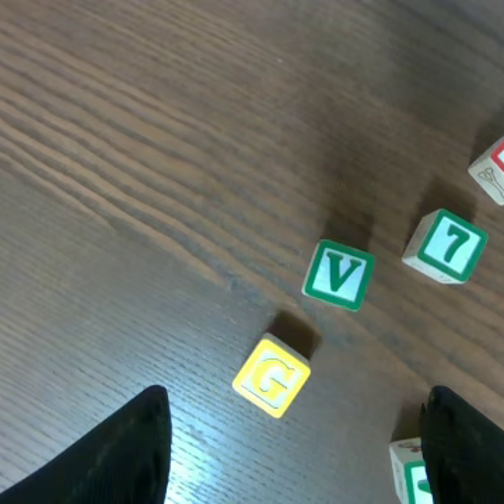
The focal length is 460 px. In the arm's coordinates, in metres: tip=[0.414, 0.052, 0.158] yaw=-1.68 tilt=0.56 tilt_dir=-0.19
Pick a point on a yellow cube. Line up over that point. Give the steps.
Yellow cube: pixel (276, 371)
Going straight down, the gripper lands at: (278, 346)
Gap right in the image ≈ -0.001 m
Gap up in the image ≈ -0.013 m
Image right, in the arm's axes = (cos(yaw), sin(yaw)) = (cos(-1.68), sin(-1.68)) = (-0.109, -0.994)
Image up, in the arm's axes = (-sin(yaw), cos(yaw)) = (0.994, -0.109)
Move = gap right * image right + gap up * image up = -0.001 * (-0.109, -0.994) + (-0.013) * (0.994, -0.109) = (-0.013, 0.002) m
New position = tip + move = (0.414, 0.052) + (-0.013, 0.002) = (0.401, 0.054) m
Distance to move = sqrt((-0.013)^2 + 0.002^2) = 0.013 m
Lined up before the move (within 0.02 m)? 0.013 < 0.02, so yes
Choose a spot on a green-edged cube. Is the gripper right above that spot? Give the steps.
Green-edged cube: pixel (340, 266)
Going straight down, the gripper lands at: (278, 346)
Gap right in the image ≈ 0.032 m
Gap up in the image ≈ 0.041 m
Image right, in the arm's axes = (cos(yaw), sin(yaw)) = (cos(-1.68), sin(-1.68)) = (-0.109, -0.994)
Image up, in the arm's axes = (-sin(yaw), cos(yaw)) = (0.994, -0.109)
Move = gap right * image right + gap up * image up = 0.032 * (-0.109, -0.994) + 0.041 * (0.994, -0.109) = (0.037, -0.036) m
New position = tip + move = (0.414, 0.052) + (0.037, -0.036) = (0.451, 0.016) m
Distance to move = sqrt(0.037^2 + (-0.036)^2) = 0.052 m
Lined up (within 0.02 m)? 0.052 >= 0.02, so no
